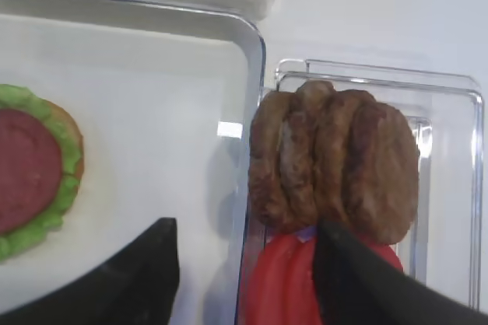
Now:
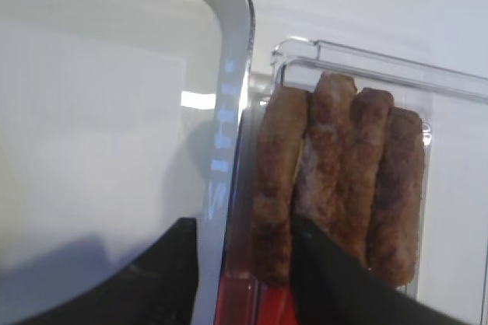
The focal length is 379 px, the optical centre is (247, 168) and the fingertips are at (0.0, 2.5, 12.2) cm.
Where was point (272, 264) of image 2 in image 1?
[264, 205]
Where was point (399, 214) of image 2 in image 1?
[362, 173]
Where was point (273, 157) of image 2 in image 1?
[259, 133]
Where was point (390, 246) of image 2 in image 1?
[358, 198]
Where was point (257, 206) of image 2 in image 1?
[251, 166]
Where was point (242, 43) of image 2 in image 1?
[257, 69]
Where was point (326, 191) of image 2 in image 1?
[297, 154]
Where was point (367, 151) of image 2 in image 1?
[333, 128]
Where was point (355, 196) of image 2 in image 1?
[326, 161]
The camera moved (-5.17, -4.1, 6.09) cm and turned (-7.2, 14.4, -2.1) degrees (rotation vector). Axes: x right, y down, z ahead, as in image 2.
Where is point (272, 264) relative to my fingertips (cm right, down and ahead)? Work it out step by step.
Same point in image 1: (264, 205)
Lens distortion: small
With the camera's turn undone = (264, 205) rotated by (7.2, -14.4, 2.1) degrees = (167, 156)
Disparity in y = 156 − 264 = -108 px
Pixels from centre = 156 − 168 = -12 px
Depth = (focal length × move down − pixels from centre × move ahead) ÷ disparity = (379 × (-4.1) − (-12) × 6.09) ÷ (-108) = (-1553.9 − (-73.08)) ÷ (-108) = -1480.82 ÷ (-108) = 13.7 cm
Right of the camera = (x − centre x) × depth ÷ focal length = (272 − 247) × 13.7 ÷ 379 = 0.9 cm
Down from the camera = (y − centre y) × depth ÷ focal length = (264 − 168) × 13.7 ÷ 379 = 3.5 cm
From the fingertips = (right, down, depth) − fingertips = (0.9, 3.5, 13.7) − (0.0, 2.5, 12.2) = (0.9, 1.0, 1.5) cm
If I closed now, would that point be between the fingertips? maybe
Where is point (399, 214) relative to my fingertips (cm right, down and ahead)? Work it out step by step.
Same point in image 1: (362, 173)
Lens distortion: small
With the camera's turn undone = (362, 173) rotated by (7.2, -14.4, 2.1) degrees = (264, 128)
Disparity in x = 264 − 399 = -135 px
Pixels from centre = 264 − 247 = 17 px
Depth = (focal length × move right − pixels from centre × move ahead) ÷ disparity = (379 × (-5.17) − 17 × 6.09) ÷ (-135) = (-1959.43 − 103.53) ÷ (-135) = -2062.96 ÷ (-135) = 15.3 cm
Right of the camera = (x − centre x) × depth ÷ focal length = (399 − 247) × 15.3 ÷ 379 = 6.1 cm
Down from the camera = (y − centre y) × depth ÷ focal length = (214 − 168) × 15.3 ÷ 379 = 1.9 cm
From the fingertips = (right, down, depth) − fingertips = (6.1, 1.9, 15.3) − (0.0, 2.5, 12.2) = (6.1, -0.6, 3.1) cm
If I closed now, would that point be between the fingertips? no
